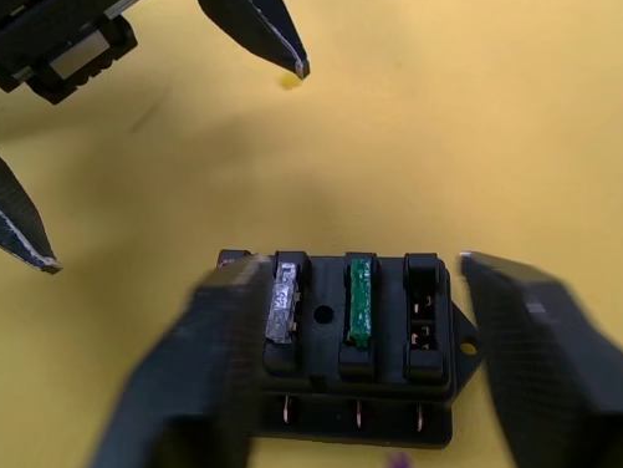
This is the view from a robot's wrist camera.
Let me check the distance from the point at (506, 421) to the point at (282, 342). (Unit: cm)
As the crow flies, the point at (506, 421) to the point at (282, 342) is 5.2 centimeters.
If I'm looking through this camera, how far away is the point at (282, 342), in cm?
From the lens, the point at (282, 342) is about 11.4 centimeters away.
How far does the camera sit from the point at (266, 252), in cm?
In camera coordinates, the point at (266, 252) has a depth of 15.0 centimeters.
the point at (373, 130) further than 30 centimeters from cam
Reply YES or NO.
NO.
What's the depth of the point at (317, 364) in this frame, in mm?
From the lens, the point at (317, 364) is about 116 millimeters away.
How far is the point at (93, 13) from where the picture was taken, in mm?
The distance between the lens and the point at (93, 13) is 145 millimeters.
